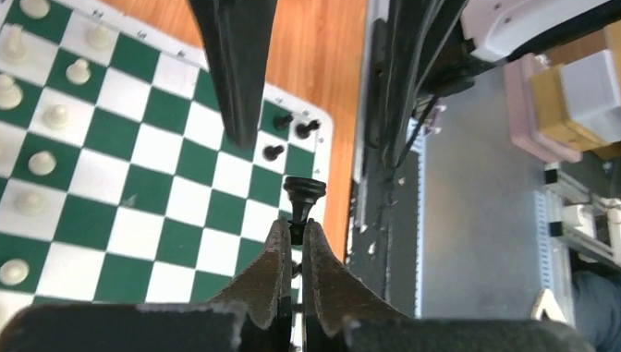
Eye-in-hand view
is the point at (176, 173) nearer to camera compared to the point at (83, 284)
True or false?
false
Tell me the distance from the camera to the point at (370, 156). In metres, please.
0.507 metres
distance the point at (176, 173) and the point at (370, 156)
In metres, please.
0.251 metres
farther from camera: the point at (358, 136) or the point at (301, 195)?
the point at (358, 136)
